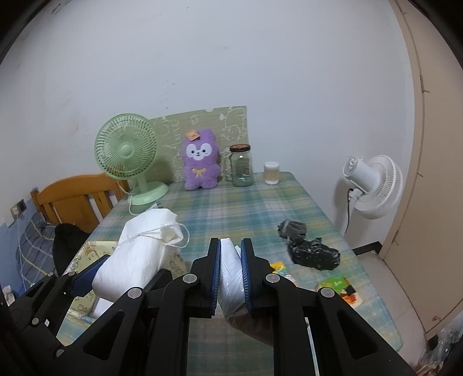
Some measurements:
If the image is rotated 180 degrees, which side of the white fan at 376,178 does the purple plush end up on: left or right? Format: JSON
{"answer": "right"}

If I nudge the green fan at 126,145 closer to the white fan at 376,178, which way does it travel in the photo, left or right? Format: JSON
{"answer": "right"}

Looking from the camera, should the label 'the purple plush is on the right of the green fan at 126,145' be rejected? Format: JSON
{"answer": "no"}

